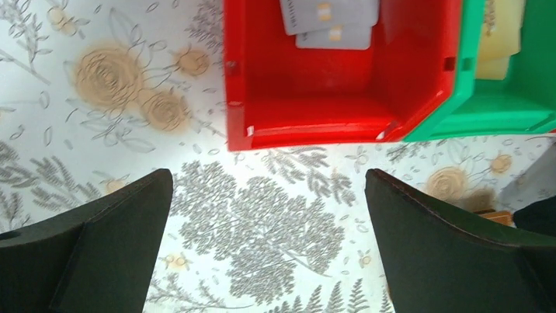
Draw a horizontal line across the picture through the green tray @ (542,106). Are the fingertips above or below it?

below

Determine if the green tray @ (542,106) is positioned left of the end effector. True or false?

false

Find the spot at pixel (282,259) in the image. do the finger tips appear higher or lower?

higher

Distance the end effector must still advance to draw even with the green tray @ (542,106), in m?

around 0.084 meters

